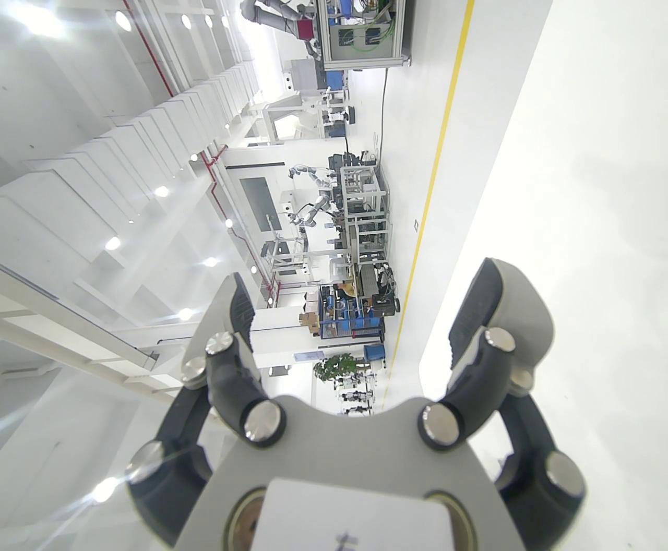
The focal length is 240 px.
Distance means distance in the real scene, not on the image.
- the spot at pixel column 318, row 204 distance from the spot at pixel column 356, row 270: 1.5 m
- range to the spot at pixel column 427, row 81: 2.1 m
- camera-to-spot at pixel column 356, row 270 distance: 4.8 m
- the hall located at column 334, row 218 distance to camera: 4.5 m
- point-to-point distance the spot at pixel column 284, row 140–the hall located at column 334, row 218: 3.5 m
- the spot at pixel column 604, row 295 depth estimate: 0.2 m
